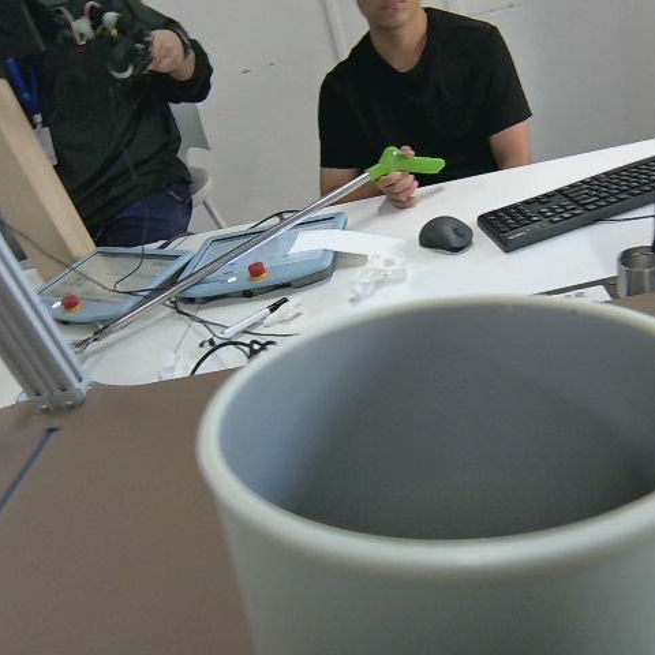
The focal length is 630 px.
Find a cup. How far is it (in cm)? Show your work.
Location: (642, 269)
Edge pixels: (638, 246), (646, 292)
Span in the image = √((646 − 638)² + (292 − 246)²) = 47 px
Actual span ≈ 5.2 cm
Distance from the camera = focal length × actual span ÷ span in the image = 630 × 5.2 ÷ 47 = 69.7 cm
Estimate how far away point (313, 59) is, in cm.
231.4
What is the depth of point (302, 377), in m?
0.158
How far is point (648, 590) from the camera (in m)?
0.098
